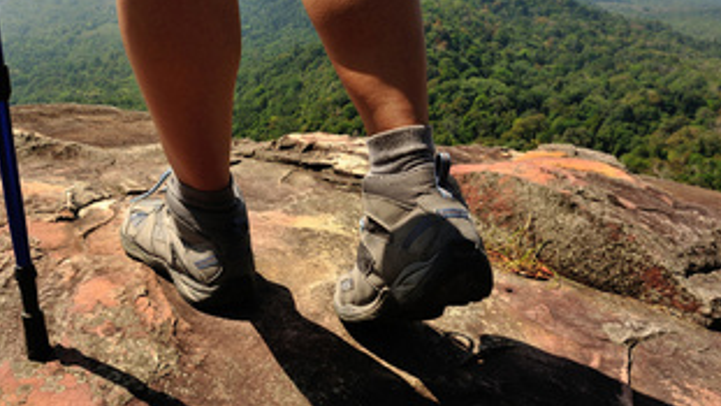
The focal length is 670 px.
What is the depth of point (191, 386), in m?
0.680
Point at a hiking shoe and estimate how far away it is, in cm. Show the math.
Position in the image: (413, 249)
Edge pixels: (386, 316), (448, 158)
Apparent span = sqrt((448 - 386)**2 + (316 - 158)**2) = 170 px
Real span ~ 16.0 cm
Distance from the camera = focal length * real span / apparent span = 670 * 16.0 / 170 = 63.1 cm
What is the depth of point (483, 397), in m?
0.682
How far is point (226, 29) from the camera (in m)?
0.666
